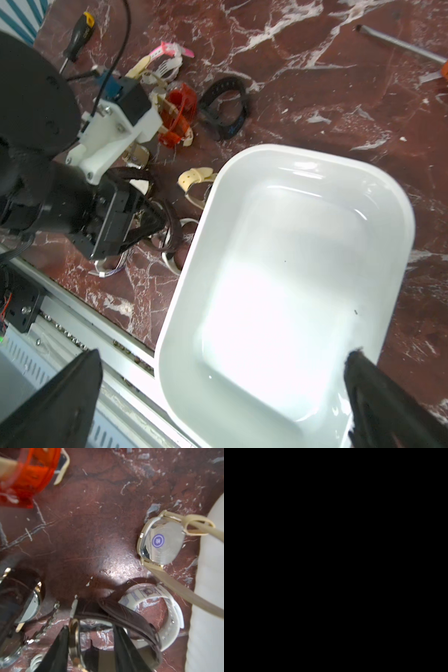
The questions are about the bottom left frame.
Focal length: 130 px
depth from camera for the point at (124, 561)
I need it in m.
Approx. 0.109 metres.
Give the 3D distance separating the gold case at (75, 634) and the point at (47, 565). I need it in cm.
Approx. 5.2 centimetres.
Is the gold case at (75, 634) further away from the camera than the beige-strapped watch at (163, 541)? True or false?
False.
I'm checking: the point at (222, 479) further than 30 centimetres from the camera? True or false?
False.
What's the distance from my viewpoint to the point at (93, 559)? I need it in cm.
Approx. 10.2 centimetres.
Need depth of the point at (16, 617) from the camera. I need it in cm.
Approx. 6.0 centimetres.
